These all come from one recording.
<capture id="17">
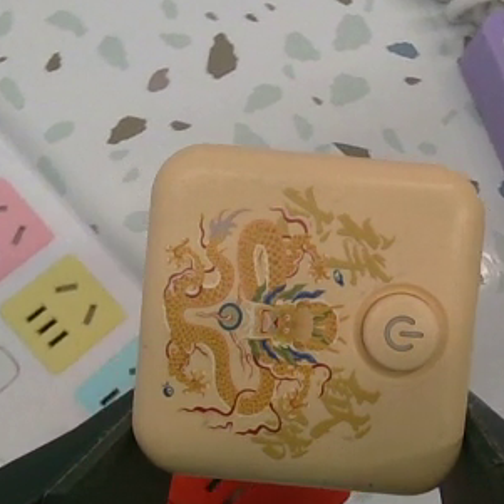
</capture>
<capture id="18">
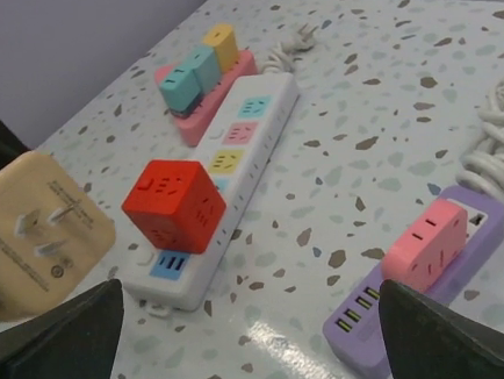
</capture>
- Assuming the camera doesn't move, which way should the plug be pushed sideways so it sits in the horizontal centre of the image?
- Right.
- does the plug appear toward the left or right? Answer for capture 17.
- Left.
